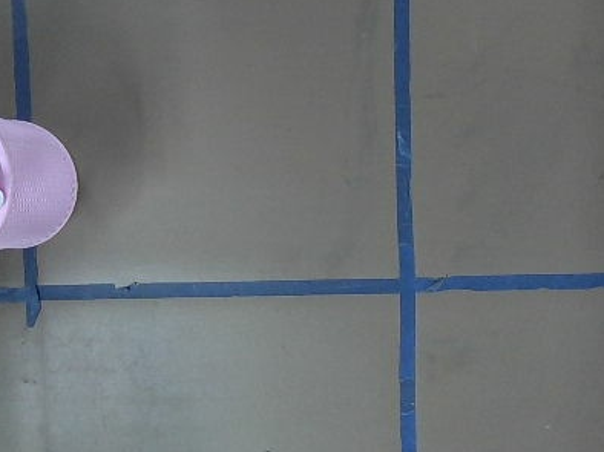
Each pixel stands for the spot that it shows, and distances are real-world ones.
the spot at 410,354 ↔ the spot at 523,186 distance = 13 cm
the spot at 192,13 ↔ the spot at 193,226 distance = 13 cm
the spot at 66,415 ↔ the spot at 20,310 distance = 8 cm
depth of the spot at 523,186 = 45 cm
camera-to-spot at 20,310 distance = 48 cm
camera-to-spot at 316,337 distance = 46 cm
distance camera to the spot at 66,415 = 48 cm
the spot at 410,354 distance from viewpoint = 46 cm
